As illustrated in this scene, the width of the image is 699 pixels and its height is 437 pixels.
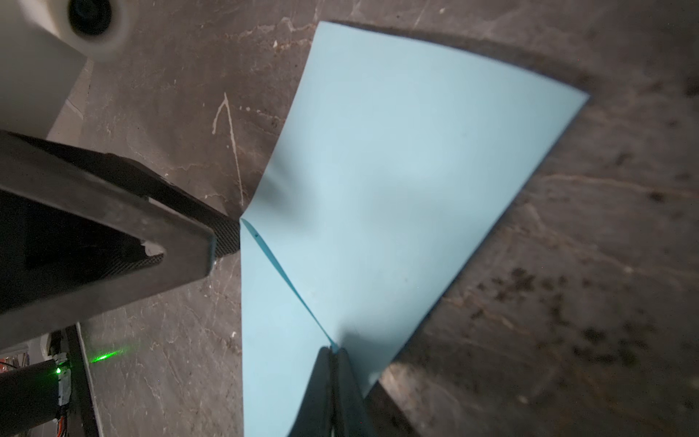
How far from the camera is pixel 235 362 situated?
134 mm

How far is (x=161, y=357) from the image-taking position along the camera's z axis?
0.18m

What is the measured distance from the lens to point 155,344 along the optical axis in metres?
0.19

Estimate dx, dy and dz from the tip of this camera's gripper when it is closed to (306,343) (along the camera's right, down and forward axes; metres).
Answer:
(-0.011, 0.000, 0.012)

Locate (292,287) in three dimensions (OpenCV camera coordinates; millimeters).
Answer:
(-19, 29, 113)

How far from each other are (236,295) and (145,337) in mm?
128

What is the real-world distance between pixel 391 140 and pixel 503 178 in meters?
0.04

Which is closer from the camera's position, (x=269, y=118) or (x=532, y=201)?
(x=532, y=201)

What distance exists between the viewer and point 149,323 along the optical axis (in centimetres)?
19.7

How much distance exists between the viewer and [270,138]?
0.418 ft

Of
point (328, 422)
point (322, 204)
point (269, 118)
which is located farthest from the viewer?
point (269, 118)

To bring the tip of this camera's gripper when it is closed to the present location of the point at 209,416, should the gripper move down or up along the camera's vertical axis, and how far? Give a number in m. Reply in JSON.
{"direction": "down", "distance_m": 0.059}

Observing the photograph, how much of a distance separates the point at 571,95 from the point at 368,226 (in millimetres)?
65

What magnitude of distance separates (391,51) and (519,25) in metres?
0.04

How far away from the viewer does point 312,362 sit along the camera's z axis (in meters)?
0.10

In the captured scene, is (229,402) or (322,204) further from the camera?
(229,402)

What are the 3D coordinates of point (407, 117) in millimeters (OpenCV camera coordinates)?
(25, -33, 85)

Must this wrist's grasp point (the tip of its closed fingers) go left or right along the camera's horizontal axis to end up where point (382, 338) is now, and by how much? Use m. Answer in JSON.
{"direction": "right", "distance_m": 0.018}

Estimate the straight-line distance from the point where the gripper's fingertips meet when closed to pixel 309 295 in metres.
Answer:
0.03

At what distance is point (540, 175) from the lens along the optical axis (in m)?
0.07

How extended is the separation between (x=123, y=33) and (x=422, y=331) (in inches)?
6.77

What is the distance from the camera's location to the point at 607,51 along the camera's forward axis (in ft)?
0.20

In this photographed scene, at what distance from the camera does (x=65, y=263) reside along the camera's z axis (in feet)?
0.32

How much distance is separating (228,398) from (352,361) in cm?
8.9

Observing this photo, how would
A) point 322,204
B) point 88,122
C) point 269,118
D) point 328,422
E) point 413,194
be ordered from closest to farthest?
point 328,422 → point 413,194 → point 322,204 → point 269,118 → point 88,122

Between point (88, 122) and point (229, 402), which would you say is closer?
point (229, 402)

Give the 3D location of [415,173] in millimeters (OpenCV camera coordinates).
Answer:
(27, -14, 83)
